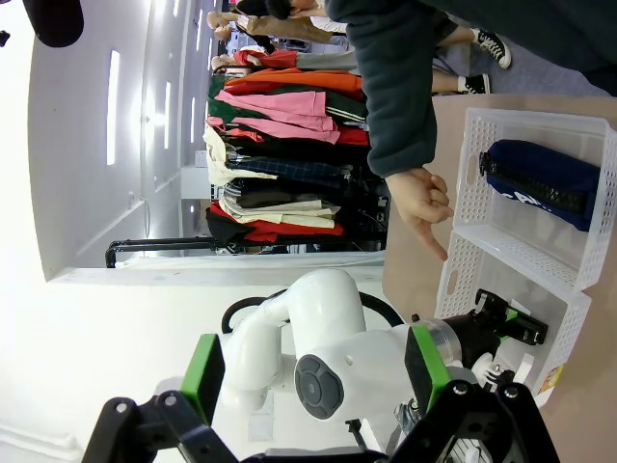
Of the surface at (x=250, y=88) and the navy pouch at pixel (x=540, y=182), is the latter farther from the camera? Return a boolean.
false

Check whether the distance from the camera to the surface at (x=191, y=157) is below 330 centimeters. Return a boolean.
false

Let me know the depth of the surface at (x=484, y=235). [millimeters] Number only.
528

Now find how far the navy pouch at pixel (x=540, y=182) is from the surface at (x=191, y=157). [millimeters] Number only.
6157

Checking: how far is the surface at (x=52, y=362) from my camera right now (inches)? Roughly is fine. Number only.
75

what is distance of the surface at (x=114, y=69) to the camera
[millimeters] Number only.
2553

